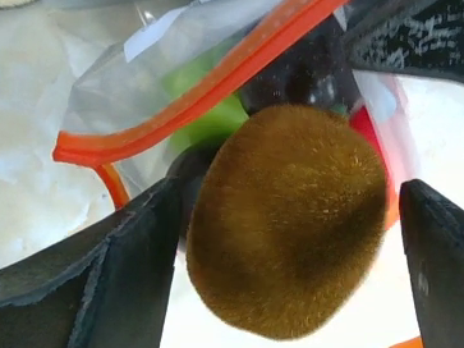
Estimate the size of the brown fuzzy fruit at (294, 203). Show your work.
True size ≈ 6.2 cm
Edge pixels: (251, 330), (326, 112)
Size in the image = √((326 - 251)² + (330 - 112)²) = 231 px
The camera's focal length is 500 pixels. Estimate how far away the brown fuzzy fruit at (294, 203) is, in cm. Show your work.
Distance = focal length · true size / size in the image = 500 · 6.2 / 231 = 13.4 cm
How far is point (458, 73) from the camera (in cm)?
12.5
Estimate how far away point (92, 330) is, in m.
0.085
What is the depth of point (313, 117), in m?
0.139
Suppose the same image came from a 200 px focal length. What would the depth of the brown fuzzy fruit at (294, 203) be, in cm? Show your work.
Distance = focal length · true size / size in the image = 200 · 6.2 / 231 = 5.4 cm
